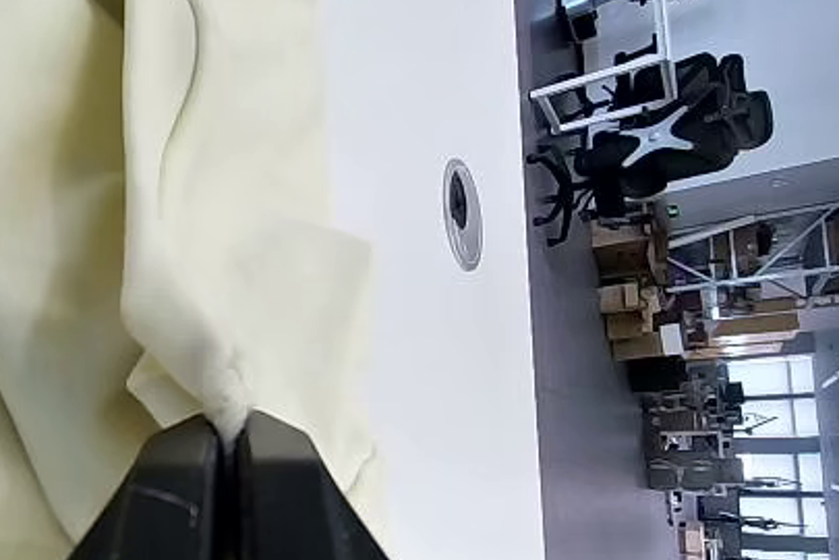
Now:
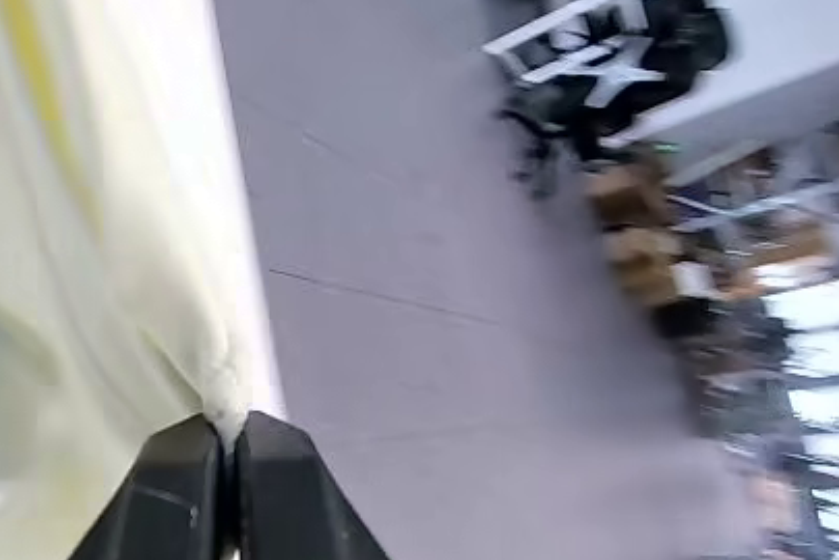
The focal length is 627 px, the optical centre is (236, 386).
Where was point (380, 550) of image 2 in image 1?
on the gripper
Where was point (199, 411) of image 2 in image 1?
on the gripper
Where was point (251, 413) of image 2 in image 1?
on the gripper
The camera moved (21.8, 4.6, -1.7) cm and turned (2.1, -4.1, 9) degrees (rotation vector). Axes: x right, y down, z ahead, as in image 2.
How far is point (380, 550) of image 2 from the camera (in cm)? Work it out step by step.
Same point in image 1: it moves with the camera, so can't triangulate
Depth by eye ≈ 6.4 cm
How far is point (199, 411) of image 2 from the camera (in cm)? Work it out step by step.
Same point in image 1: it moves with the camera, so can't triangulate
Depth by eye ≈ 8.5 cm
